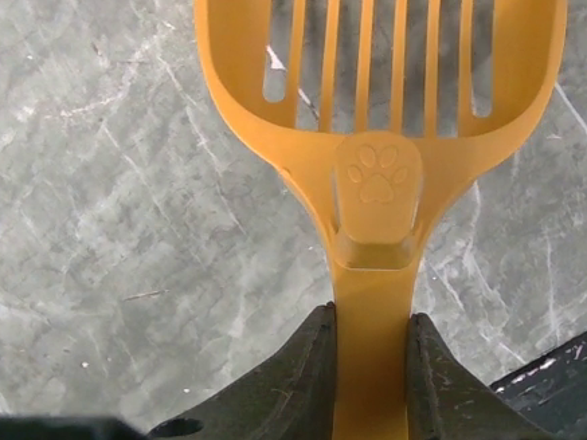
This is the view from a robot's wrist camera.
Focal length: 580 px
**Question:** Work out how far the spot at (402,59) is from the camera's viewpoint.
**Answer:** approx. 19.8 centimeters

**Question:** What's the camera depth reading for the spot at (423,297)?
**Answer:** approx. 24.3 centimeters

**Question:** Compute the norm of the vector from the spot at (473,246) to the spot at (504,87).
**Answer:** approx. 8.8 centimeters

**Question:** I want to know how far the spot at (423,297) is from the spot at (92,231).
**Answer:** approx. 13.6 centimeters

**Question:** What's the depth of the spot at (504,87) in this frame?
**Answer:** approx. 16.0 centimeters

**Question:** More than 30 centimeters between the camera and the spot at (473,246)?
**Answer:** no

